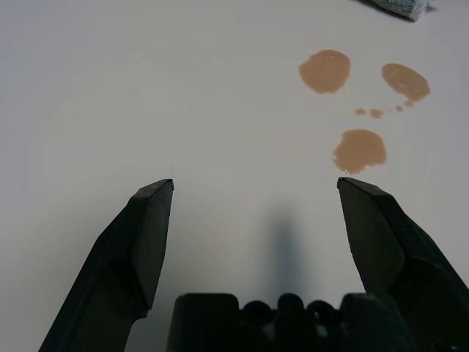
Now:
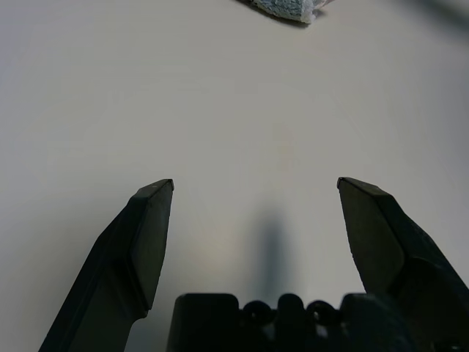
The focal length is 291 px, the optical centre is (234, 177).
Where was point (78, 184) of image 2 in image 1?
[168, 154]
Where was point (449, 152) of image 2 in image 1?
out of view
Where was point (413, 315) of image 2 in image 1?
on the gripper
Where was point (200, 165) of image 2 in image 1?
[278, 154]
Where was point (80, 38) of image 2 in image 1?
[183, 31]
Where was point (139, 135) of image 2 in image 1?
[225, 119]
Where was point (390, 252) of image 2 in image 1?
on the gripper
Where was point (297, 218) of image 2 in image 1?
hidden
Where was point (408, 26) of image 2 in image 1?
out of view
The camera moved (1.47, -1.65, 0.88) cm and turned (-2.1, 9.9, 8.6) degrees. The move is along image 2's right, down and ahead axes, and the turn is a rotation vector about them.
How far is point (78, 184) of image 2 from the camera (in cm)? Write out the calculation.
Match in image 1: (168, 154)
Lens distortion: small
Without the rotation = (168, 154) rotated by (2.1, -9.9, -8.6) degrees = (109, 156)
Shift in x = 109 - 78 = 31 px
Pixels from centre = 109 - 234 = -125 px
Depth = (focal length · move right - pixels from centre · move ahead) / shift = (291 · 1.47 - (-125) · 0.88) / 31 = (427.77 - (-110)) / 31 = 537.77 / 31 = 17.3 cm
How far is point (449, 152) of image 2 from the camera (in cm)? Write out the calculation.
Match in image 1: out of view, so can't triangulate
Depth by eye ≈ 23.7 cm
